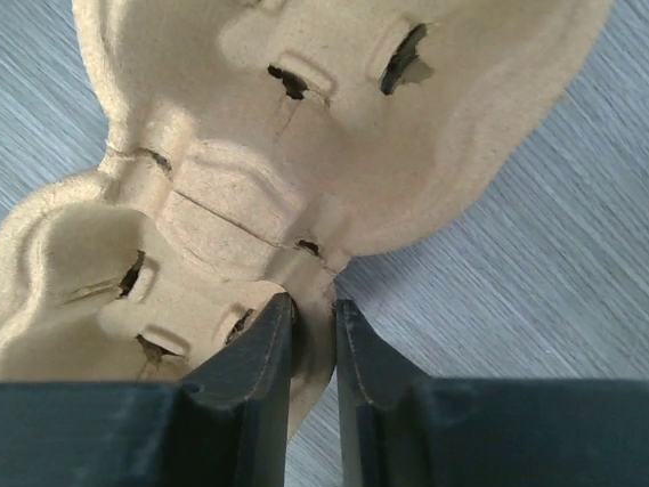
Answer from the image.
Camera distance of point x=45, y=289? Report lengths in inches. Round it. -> About 5 inches.
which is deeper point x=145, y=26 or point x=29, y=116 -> Point x=29, y=116 is more distant.
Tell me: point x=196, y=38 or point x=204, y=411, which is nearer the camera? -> Point x=204, y=411 is closer to the camera.
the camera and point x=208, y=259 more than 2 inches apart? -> Yep.
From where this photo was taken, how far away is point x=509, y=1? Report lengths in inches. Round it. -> About 4 inches.
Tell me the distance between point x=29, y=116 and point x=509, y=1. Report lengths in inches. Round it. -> Best guess: 7 inches.
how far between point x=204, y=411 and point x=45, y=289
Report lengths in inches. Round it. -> It comes to 4 inches.
